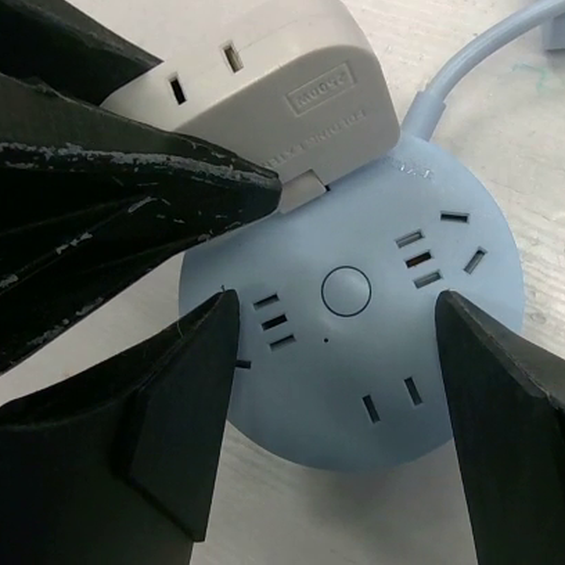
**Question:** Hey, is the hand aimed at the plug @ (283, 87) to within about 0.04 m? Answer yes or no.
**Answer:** no

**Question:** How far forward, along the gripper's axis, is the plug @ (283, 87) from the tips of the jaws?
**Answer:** About 0.010 m.

